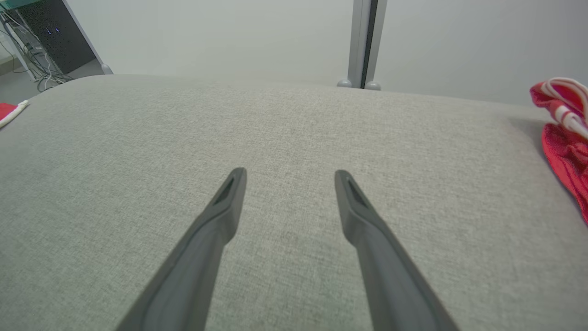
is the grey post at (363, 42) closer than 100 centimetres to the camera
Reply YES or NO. YES
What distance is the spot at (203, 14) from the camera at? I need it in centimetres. Roughly 58.9 centimetres from the viewpoint.
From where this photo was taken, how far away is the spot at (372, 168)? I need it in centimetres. Estimated at 18.4 centimetres.
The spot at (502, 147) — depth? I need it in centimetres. 19.4 centimetres or so.
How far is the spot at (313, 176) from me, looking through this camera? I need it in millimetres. The camera is 182 millimetres from the spot at (313, 176).
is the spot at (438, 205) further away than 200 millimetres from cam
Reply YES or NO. NO
